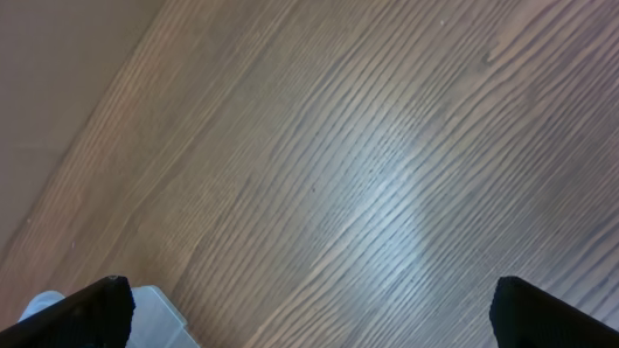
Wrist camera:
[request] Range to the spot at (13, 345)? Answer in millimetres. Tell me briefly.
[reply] The z-distance from the camera to the spot at (13, 345) is 62 mm.
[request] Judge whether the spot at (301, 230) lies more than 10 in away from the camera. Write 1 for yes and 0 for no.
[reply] 1
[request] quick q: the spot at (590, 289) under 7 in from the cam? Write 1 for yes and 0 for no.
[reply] 0
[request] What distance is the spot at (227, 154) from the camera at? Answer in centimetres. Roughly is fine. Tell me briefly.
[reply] In this image, the depth of the spot at (227, 154) is roughly 45 cm.
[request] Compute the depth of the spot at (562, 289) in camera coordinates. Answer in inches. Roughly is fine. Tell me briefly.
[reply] Along the camera's viewing axis, the spot at (562, 289) is 13 in out.
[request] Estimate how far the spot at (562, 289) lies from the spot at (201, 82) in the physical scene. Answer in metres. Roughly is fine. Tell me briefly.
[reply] The spot at (201, 82) and the spot at (562, 289) are 0.43 m apart.
